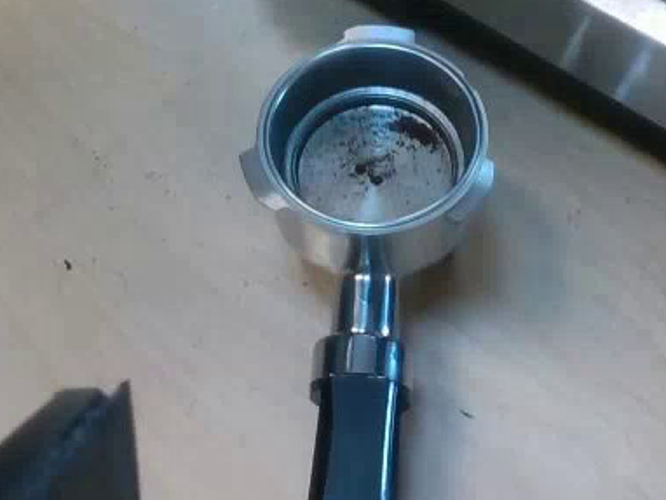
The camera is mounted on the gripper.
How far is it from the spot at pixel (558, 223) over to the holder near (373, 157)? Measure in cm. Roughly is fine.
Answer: 7 centimetres
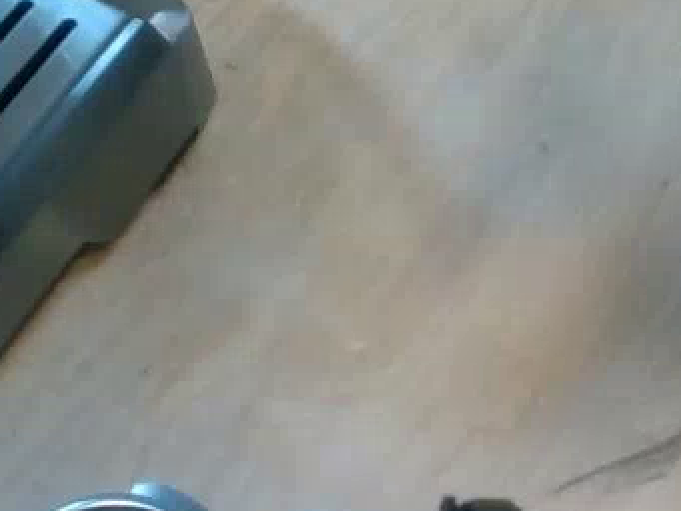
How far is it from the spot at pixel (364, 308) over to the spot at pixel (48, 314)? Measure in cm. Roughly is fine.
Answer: 10 centimetres
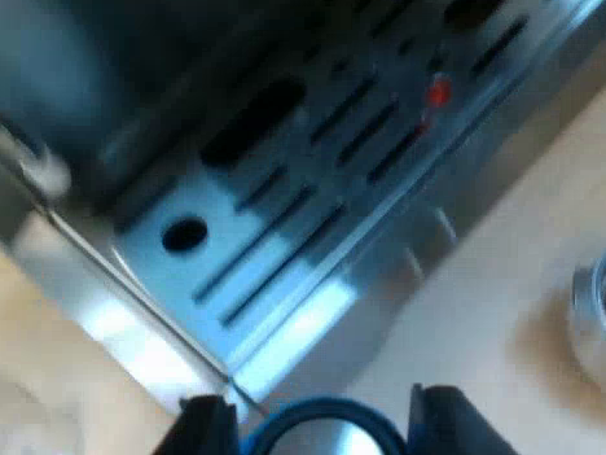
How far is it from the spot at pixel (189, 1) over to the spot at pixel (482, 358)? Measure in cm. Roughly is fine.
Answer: 19 centimetres
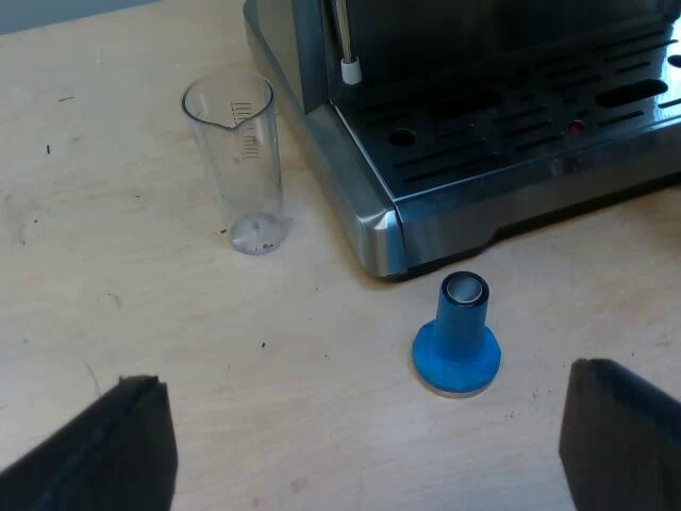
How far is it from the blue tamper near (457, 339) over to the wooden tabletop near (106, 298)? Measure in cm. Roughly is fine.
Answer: 23 centimetres
